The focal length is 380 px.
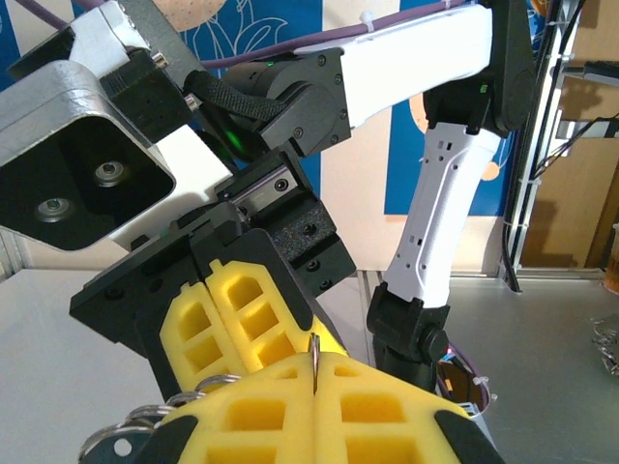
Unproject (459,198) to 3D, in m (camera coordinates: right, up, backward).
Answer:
(0.151, 0.033, -0.383)

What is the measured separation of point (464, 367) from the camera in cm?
52.2

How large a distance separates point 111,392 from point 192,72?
46.5 cm

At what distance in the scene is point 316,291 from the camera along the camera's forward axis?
17.5 cm

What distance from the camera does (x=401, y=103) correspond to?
25.68 inches

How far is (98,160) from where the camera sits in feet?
0.333

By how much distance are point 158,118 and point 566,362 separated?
24.83 inches

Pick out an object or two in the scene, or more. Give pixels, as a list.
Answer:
- keyring [314,357]

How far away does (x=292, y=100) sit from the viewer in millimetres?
208

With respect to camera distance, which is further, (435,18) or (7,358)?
(7,358)

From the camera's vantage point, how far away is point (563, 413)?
0.460 meters

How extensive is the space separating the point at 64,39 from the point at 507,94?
13.33 inches

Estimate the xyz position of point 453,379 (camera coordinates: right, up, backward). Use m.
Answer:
(0.193, -0.199, -0.509)

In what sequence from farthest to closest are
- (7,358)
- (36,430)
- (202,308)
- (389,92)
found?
(7,358) → (36,430) → (389,92) → (202,308)

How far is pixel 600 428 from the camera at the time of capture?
1.442 ft

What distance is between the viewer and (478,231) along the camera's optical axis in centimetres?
73.9

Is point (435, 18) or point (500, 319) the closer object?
point (435, 18)

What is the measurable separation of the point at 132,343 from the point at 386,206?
0.629 m
